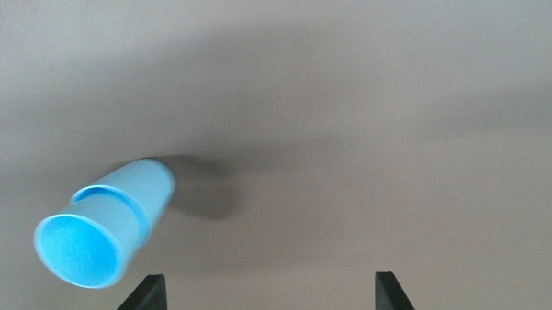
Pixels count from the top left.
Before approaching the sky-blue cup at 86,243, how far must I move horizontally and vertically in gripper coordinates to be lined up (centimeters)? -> 16.2 centimeters left, 3.4 centimeters down.
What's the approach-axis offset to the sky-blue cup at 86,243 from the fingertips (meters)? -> 0.128 meters.
